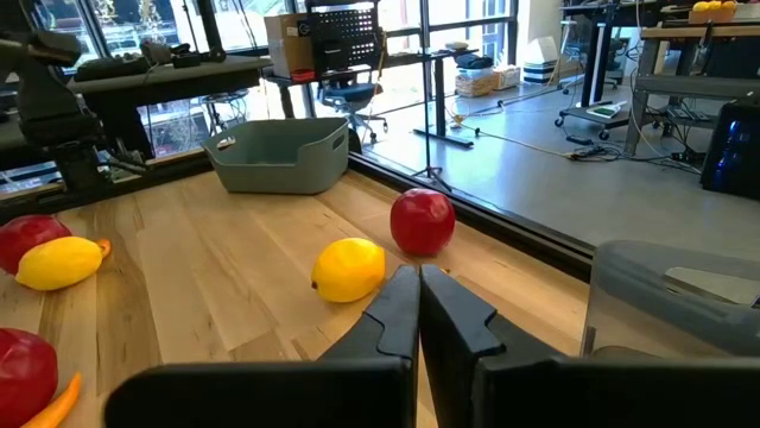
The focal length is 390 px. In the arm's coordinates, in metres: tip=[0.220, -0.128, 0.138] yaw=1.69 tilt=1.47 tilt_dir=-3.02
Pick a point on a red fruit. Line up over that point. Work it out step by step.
Red fruit: at (423, 219)
Spot straight below the gripper: below the picture
Gap right in the picture ≈ 0.015 m
Gap up in the picture ≈ 0.238 m
Picture right, in the arm's axes = (cos(yaw), sin(yaw)) = (cos(1.69), sin(1.69)) = (-0.119, 0.993)
Picture up, in the arm's axes = (-sin(yaw), cos(yaw)) = (-0.993, -0.119)
Move = gap right × picture right + gap up × picture up = 0.015 × (-0.119, 0.993) + 0.238 × (-0.993, -0.119) = (-0.238, -0.013) m
Goal = tip + move = (0.220, -0.128) + (-0.238, -0.013) = (-0.018, -0.141) m
Length of the move = √((-0.238)² + (-0.013)²) = 0.238 m
Lined up already (within 0.02 m)? 0.238 ≥ 0.02, so no
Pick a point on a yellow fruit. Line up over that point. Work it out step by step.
Yellow fruit: at (349, 266)
Spot straight below the gripper: below the picture
Gap right in the picture ≈ -0.050 m
Gap up in the picture ≈ 0.176 m
Picture right, in the arm's axes = (cos(yaw), sin(yaw)) = (cos(1.69), sin(1.69)) = (-0.119, 0.993)
Picture up, in the arm's axes = (-sin(yaw), cos(yaw)) = (-0.993, -0.119)
Move = gap right × picture right + gap up × picture up = -0.050 × (-0.119, 0.993) + 0.176 × (-0.993, -0.119) = (-0.169, -0.071) m
Goal = tip + move = (0.220, -0.128) + (-0.169, -0.071) = (0.051, -0.199) m
Length of the move = √((-0.169)² + (-0.071)²) = 0.183 m
Lined up already (within 0.02 m)? 0.183 ≥ 0.02, so no
